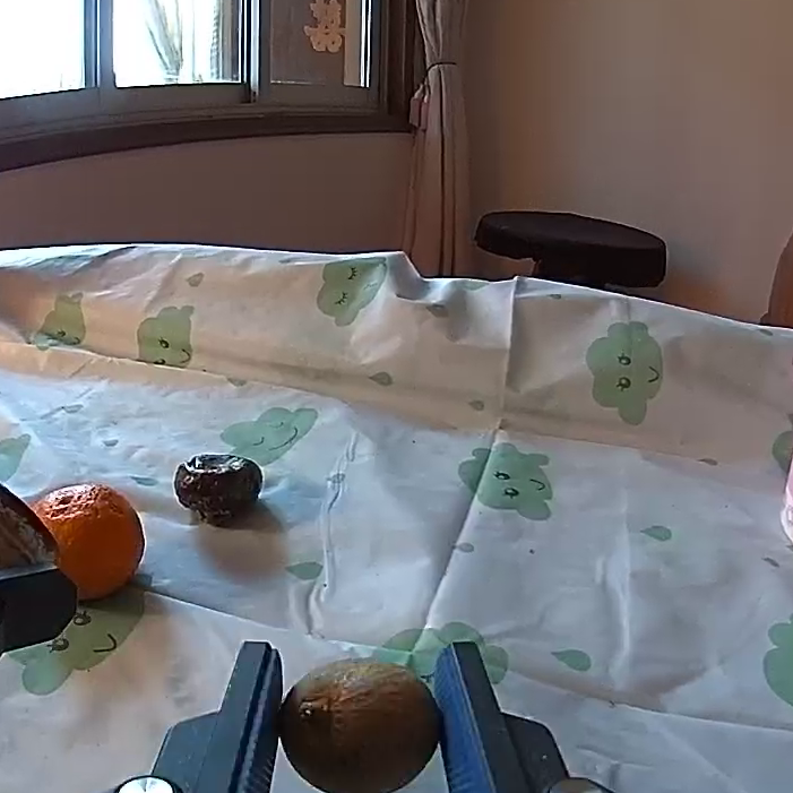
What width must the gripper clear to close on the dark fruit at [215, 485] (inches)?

1.4 in

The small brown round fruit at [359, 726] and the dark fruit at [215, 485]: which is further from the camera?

the dark fruit

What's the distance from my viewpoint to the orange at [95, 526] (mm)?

233 mm

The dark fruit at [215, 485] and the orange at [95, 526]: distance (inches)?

2.4 in

